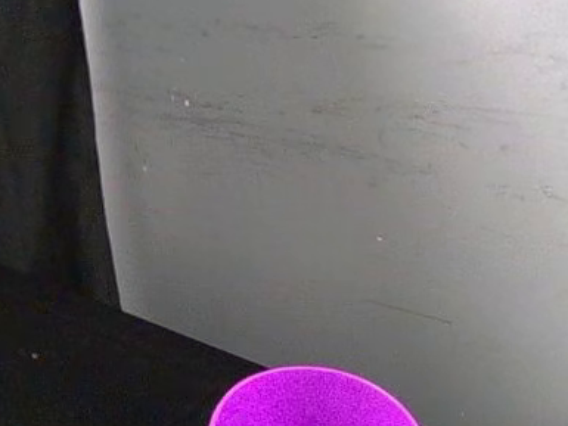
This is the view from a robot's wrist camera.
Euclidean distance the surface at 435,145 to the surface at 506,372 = 29.6 centimeters.
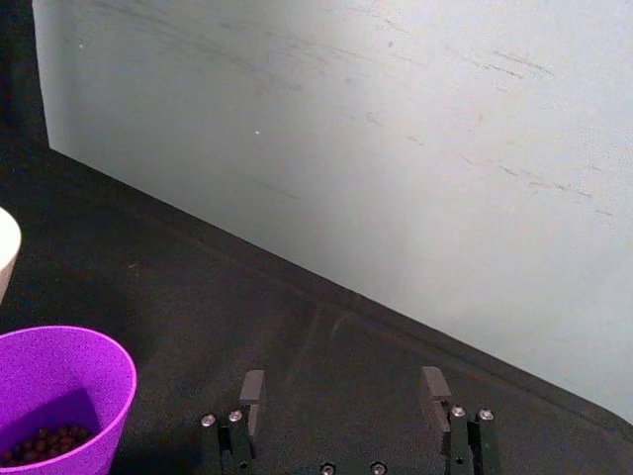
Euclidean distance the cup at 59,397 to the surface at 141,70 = 72.1 centimeters.
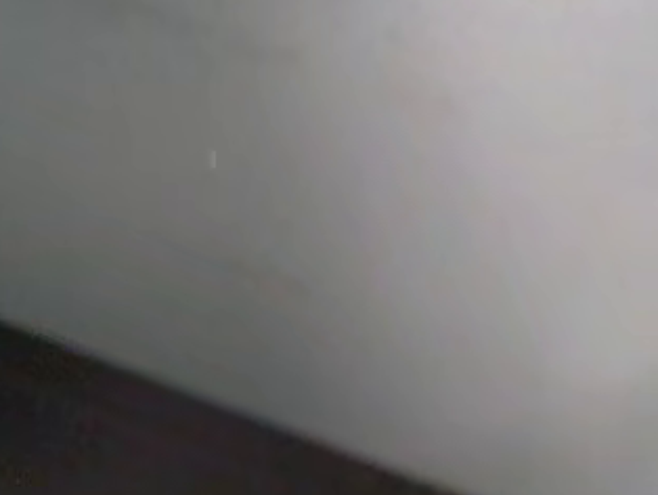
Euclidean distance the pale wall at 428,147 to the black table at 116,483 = 40.3 centimeters.
